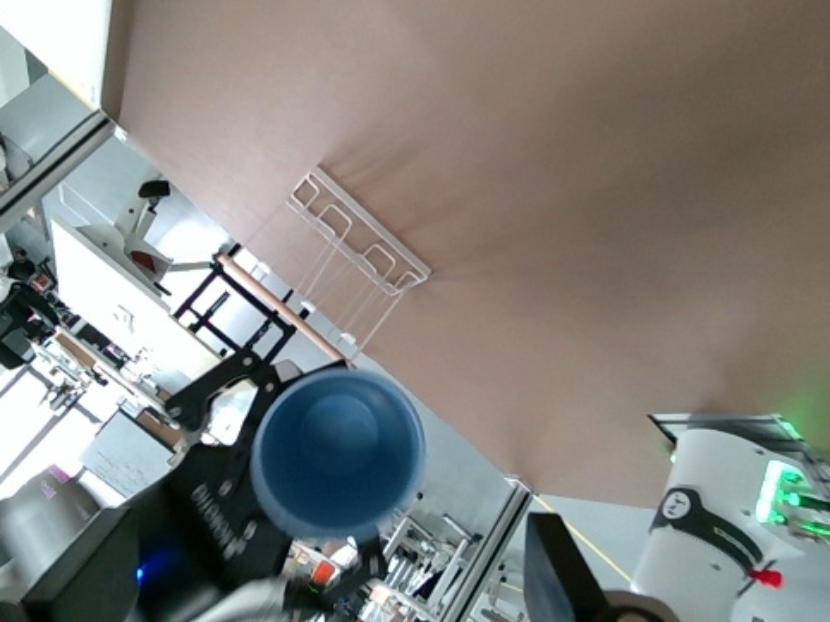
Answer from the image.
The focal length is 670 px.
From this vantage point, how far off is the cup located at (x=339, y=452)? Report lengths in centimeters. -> Approximately 29.1 cm
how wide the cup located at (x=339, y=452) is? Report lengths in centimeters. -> Approximately 7.3 cm
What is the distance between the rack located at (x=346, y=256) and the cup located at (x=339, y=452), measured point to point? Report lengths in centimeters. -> Approximately 81.3 cm
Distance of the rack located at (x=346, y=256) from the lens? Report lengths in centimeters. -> Approximately 109.4 cm
